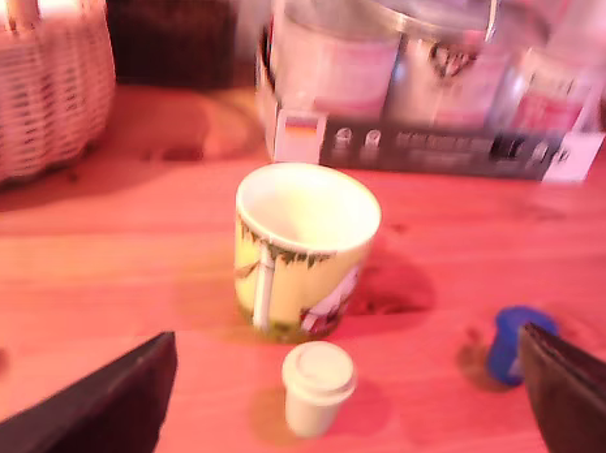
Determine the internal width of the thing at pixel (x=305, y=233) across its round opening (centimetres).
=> 7.6
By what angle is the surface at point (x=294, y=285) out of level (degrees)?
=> 86
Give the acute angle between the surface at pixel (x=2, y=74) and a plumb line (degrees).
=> 3
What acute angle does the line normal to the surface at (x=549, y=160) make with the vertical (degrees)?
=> 88
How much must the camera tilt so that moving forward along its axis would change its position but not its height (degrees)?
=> 37
